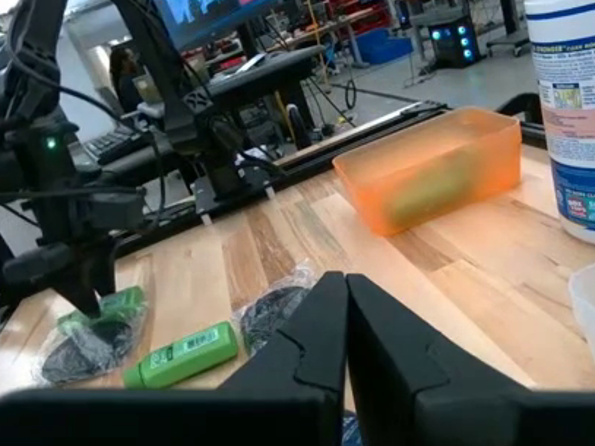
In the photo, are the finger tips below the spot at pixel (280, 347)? no
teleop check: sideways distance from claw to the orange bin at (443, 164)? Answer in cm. right 13.2 centimetres
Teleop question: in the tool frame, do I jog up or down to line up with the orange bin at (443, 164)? down
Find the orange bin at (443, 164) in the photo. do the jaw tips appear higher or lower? lower
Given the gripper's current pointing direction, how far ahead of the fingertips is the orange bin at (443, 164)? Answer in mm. 366 millimetres
